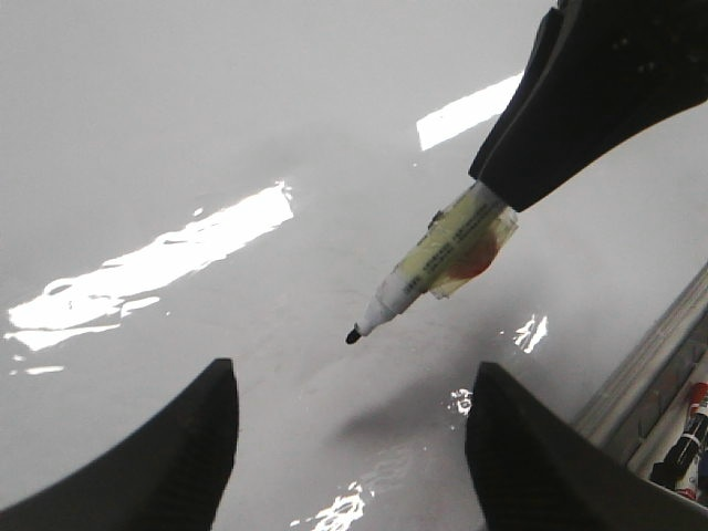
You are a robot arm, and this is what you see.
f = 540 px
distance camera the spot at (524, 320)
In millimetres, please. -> 321 mm
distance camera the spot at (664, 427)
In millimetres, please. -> 474 mm
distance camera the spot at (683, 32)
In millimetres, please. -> 171 mm
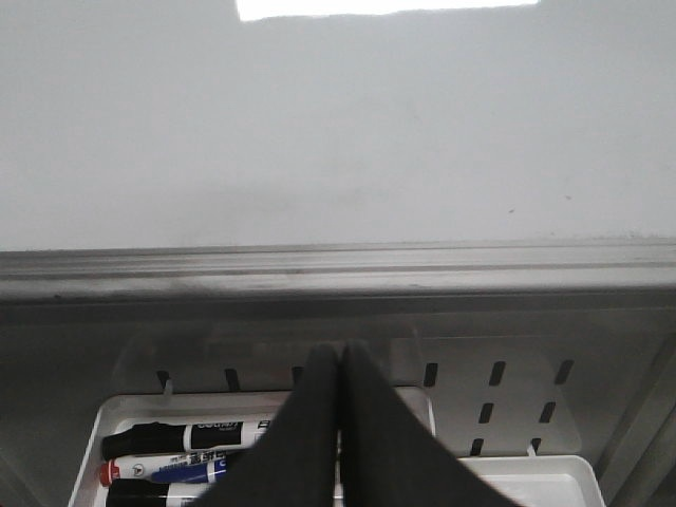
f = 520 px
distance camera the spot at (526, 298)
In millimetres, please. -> 198 mm
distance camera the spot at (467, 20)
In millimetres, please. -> 203 mm
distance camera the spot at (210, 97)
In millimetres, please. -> 204 mm
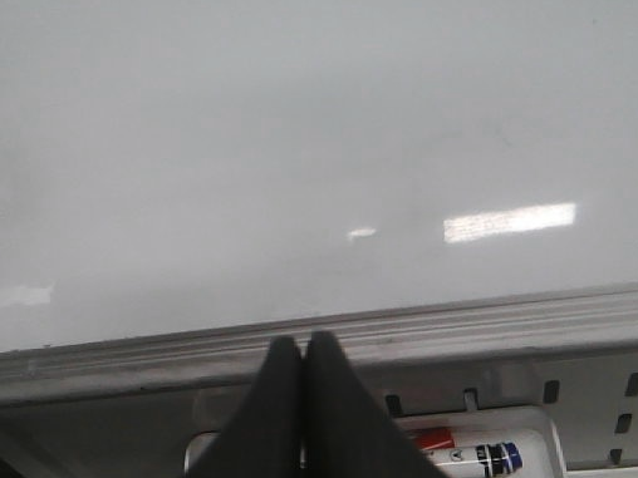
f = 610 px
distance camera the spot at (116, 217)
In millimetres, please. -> 224 mm
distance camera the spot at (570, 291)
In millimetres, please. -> 199 mm
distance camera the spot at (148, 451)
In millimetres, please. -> 392 mm
